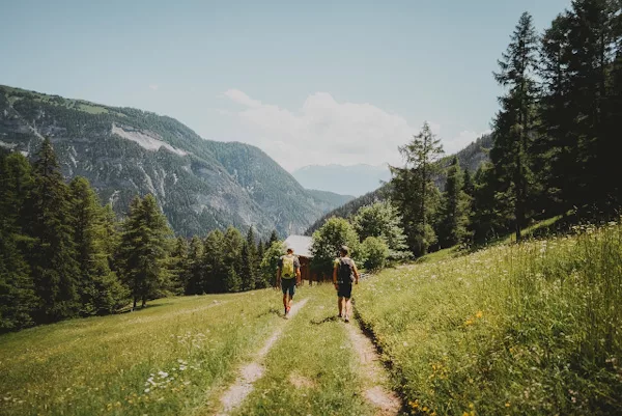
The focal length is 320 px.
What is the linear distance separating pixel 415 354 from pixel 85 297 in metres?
46.9

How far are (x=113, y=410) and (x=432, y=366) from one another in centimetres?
606

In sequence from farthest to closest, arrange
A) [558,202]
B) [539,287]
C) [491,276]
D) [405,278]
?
[558,202] → [405,278] → [491,276] → [539,287]

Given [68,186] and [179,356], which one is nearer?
[179,356]

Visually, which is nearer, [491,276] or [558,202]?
[491,276]

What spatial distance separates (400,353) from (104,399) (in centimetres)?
637

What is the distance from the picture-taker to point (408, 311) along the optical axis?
961cm

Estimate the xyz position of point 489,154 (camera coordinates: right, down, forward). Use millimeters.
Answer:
(23539, -7096, 41875)

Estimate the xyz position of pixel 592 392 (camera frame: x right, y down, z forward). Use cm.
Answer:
(324, 212, 366)

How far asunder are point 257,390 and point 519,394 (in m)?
4.80

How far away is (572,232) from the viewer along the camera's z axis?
10.5 meters

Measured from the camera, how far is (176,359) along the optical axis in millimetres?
8273

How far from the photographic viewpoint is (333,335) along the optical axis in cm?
1013

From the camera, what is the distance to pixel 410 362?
6555mm

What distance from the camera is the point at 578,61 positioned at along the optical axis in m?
23.3

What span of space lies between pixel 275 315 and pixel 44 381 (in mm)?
7848

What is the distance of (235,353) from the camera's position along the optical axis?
8711 mm

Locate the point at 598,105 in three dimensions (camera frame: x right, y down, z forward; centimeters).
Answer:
(1931, -689, 2136)

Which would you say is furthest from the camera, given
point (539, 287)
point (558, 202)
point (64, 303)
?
point (64, 303)

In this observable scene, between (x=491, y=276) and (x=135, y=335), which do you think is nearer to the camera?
(x=491, y=276)

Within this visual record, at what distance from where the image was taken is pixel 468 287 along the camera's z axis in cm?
811

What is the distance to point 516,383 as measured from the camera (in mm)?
4324

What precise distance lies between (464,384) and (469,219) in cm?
5384
